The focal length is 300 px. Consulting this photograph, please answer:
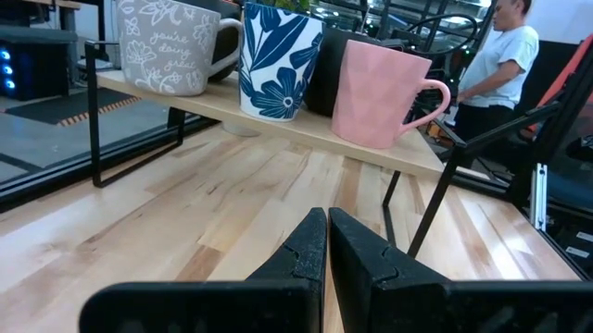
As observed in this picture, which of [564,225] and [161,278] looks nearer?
[161,278]

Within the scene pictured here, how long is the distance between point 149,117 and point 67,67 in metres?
0.993

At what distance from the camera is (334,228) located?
0.288 ft

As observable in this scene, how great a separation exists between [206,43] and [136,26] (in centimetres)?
6.7

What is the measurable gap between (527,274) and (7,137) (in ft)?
10.043

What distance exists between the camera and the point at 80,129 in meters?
2.565

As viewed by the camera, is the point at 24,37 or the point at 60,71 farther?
the point at 60,71

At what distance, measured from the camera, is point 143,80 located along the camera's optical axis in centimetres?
31.3

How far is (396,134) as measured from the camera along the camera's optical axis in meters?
0.330

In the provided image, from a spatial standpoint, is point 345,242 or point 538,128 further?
point 538,128

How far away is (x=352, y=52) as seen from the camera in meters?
0.299

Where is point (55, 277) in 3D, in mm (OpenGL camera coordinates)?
(-219, -97, -266)

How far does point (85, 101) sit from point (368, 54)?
147.42 inches

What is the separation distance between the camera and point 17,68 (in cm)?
268.0

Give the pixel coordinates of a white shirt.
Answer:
(497, 55)

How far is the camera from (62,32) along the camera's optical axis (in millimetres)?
3122

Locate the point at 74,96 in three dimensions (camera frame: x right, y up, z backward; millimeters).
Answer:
(-2429, 786, -3204)

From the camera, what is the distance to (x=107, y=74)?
0.344 m
